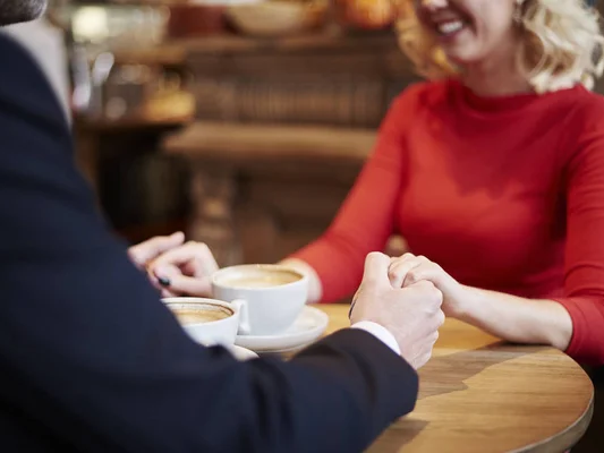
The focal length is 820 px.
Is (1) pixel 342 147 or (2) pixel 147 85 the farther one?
(2) pixel 147 85

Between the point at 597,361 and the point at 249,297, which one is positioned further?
the point at 597,361

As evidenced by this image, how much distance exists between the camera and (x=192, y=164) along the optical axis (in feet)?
10.9

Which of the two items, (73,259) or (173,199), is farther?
(173,199)

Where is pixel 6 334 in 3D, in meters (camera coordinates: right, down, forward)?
(-0.22, 0.08, 0.60)

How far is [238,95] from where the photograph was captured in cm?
322

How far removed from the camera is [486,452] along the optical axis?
82cm

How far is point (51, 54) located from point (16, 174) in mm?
4032

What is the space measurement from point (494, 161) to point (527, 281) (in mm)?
238

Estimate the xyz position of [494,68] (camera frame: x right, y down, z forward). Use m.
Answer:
(0.38, -0.31, 1.61)

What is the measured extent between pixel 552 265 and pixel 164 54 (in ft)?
12.9

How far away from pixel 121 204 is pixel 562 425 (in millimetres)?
4526

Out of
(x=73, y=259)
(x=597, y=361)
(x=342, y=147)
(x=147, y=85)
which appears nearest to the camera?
(x=73, y=259)

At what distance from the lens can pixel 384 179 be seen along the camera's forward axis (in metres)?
1.71

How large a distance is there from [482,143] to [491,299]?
514mm

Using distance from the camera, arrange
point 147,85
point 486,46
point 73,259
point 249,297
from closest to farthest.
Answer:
point 73,259, point 249,297, point 486,46, point 147,85

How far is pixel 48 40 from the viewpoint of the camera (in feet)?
14.2

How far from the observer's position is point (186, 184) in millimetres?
5521

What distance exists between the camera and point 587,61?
157 centimetres

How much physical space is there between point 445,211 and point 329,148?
1294 mm

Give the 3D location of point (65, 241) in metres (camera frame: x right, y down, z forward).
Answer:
(-0.17, 0.01, 0.60)

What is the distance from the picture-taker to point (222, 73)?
325 centimetres

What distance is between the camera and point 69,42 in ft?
16.5
